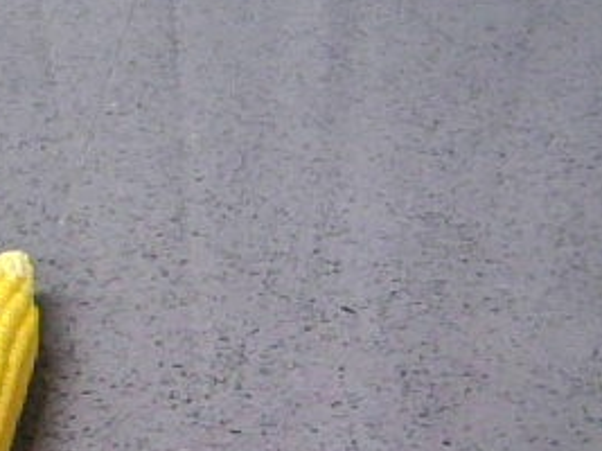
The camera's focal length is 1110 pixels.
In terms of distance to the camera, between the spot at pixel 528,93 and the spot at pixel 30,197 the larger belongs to the spot at pixel 528,93.
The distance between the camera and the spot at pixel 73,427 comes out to 37.4 cm.
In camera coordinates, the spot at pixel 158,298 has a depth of 43.3 cm.
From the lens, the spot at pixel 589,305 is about 43.9 cm away.
